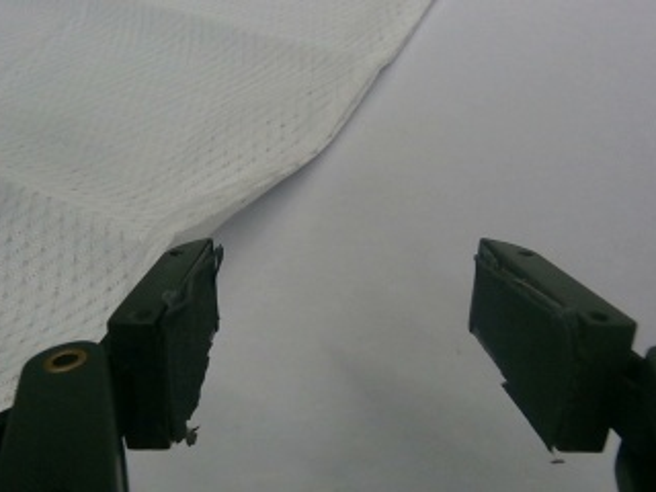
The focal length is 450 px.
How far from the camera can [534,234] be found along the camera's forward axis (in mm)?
177

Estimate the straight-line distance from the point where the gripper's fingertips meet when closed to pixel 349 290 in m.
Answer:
0.051

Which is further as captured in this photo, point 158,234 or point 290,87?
point 290,87

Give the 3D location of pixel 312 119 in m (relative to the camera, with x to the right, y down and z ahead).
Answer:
(-0.008, -0.060, 0.211)

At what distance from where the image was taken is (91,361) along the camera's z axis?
6.6 cm

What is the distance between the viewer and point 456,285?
6.47 inches

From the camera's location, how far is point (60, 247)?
169 millimetres

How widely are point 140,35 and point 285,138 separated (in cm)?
12.5

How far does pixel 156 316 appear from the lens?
69 millimetres

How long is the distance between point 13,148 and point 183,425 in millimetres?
191

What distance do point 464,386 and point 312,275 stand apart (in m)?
0.063

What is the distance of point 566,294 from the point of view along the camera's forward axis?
7.6 cm

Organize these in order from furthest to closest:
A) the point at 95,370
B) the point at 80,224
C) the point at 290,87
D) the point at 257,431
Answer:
the point at 290,87 > the point at 80,224 > the point at 257,431 > the point at 95,370

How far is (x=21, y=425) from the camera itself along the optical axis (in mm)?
54

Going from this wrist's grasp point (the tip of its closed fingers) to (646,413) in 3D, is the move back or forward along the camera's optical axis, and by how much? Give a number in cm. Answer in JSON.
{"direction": "back", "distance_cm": 4.9}

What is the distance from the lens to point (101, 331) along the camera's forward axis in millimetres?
151

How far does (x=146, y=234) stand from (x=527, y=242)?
0.485 feet

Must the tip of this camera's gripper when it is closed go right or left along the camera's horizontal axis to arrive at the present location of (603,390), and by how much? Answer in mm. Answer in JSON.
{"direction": "right", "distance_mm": 39}

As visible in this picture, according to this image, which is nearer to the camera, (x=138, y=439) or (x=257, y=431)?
(x=138, y=439)

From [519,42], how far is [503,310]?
21.5cm

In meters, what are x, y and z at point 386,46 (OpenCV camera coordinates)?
(0.031, -0.109, 0.243)

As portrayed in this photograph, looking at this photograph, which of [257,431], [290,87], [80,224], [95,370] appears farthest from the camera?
[290,87]

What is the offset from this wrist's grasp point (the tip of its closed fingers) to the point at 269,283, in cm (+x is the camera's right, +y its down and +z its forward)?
(-2.5, 0.8, 5.1)

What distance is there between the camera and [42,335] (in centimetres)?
15.1

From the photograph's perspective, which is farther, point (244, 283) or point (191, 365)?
point (244, 283)

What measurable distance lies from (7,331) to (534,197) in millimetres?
208

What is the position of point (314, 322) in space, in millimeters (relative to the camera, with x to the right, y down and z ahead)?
(-5, 27, 156)
